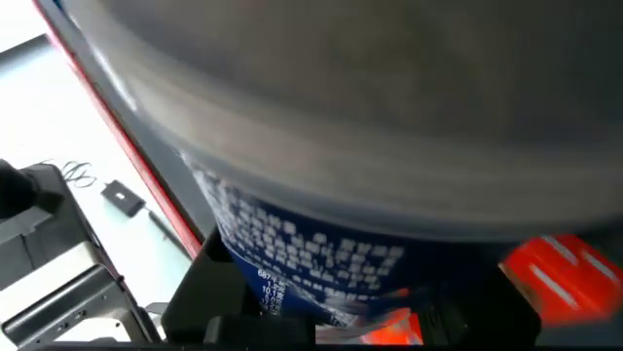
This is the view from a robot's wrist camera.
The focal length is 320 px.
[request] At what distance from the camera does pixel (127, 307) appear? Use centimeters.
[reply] I'd estimate 47.8 centimeters.
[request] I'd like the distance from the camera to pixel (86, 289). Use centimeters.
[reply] The depth is 47.9 centimeters.
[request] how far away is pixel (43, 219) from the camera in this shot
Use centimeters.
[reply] 52.2 centimeters.
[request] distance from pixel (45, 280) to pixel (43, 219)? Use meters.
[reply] Around 0.106 meters.
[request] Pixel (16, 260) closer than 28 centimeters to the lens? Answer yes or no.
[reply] no
